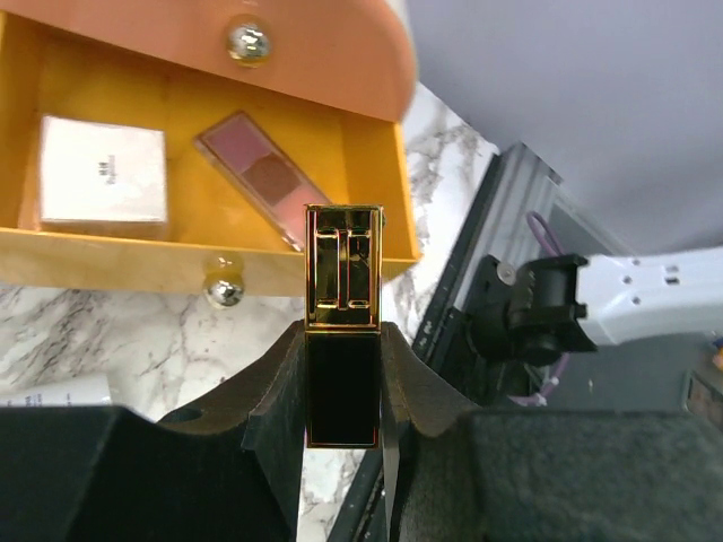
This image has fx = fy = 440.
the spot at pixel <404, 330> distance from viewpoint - 46 centimeters
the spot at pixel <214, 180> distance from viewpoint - 30 centimeters
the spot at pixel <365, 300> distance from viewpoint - 13 centimeters
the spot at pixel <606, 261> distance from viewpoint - 36 centimeters
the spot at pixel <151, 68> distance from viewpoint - 30 centimeters
